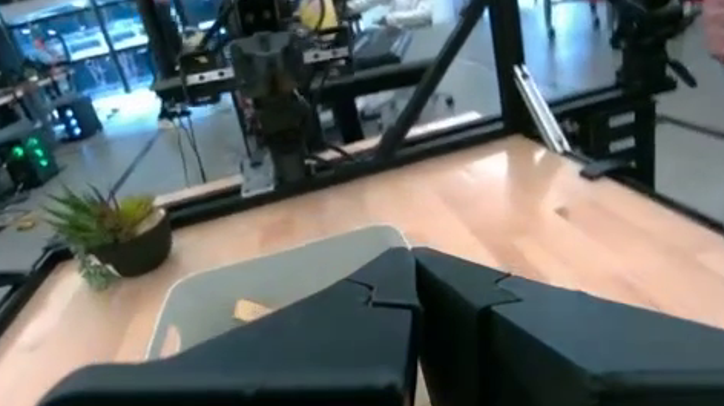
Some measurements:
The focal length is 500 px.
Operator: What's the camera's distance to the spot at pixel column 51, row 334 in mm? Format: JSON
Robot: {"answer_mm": 543}
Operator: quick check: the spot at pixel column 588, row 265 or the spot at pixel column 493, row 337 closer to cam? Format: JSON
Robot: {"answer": "spot at pixel column 493, row 337"}
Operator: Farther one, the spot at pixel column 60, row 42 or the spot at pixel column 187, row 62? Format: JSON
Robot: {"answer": "spot at pixel column 60, row 42"}
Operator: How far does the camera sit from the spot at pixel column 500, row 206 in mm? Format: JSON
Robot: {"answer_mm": 581}
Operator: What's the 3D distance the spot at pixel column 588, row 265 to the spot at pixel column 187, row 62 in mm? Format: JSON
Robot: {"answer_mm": 453}
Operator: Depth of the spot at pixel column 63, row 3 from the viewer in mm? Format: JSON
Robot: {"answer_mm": 4261}
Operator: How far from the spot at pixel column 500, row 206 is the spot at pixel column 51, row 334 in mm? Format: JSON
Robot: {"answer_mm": 522}
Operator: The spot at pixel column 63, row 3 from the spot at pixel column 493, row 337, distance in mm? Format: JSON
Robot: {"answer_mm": 5275}
